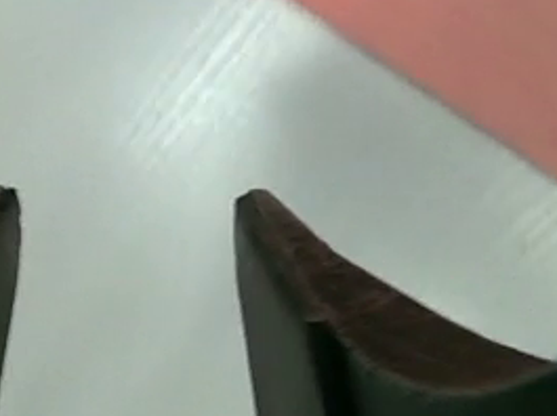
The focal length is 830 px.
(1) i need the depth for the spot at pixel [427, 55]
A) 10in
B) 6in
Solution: A
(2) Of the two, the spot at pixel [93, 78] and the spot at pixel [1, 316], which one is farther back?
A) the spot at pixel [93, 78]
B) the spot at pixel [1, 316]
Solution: A
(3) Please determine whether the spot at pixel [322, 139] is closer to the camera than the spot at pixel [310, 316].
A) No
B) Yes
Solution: A
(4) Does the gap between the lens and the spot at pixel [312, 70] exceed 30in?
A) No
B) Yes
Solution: A
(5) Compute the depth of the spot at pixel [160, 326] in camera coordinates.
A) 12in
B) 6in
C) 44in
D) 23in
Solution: A
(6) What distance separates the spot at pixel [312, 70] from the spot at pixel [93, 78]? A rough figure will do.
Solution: 3in
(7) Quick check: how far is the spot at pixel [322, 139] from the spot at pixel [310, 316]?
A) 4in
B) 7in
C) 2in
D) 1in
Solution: B
